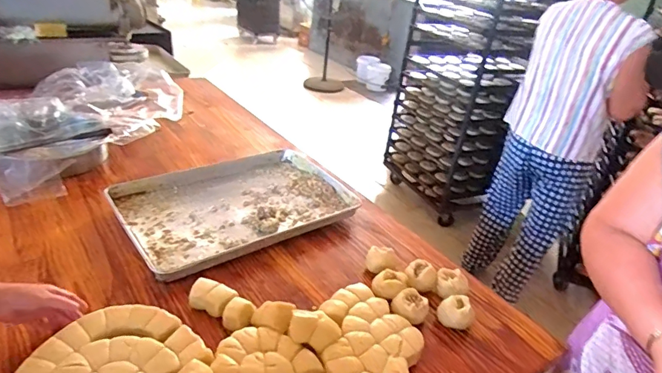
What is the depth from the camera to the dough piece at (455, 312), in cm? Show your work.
Opposite edges: (436, 312), (474, 312)
Actual span across the view ≈ 8.4 cm
Span in pixels = 474 − 436 = 38 px
Focal length ≈ 460 px
Depth = focal length × actual span / span in pixels = 460 × 8.4 / 38 = 101.7 cm
